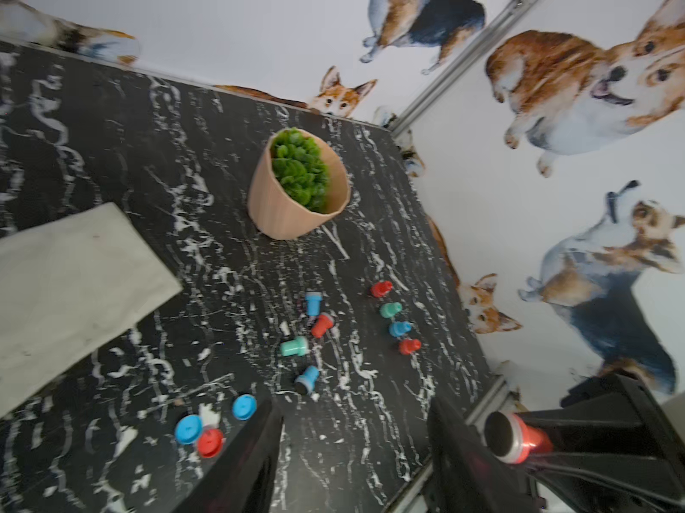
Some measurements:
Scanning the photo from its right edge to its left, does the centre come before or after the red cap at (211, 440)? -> Before
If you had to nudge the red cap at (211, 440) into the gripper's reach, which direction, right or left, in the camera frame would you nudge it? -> Right
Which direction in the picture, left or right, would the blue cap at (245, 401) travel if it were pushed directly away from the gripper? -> Left
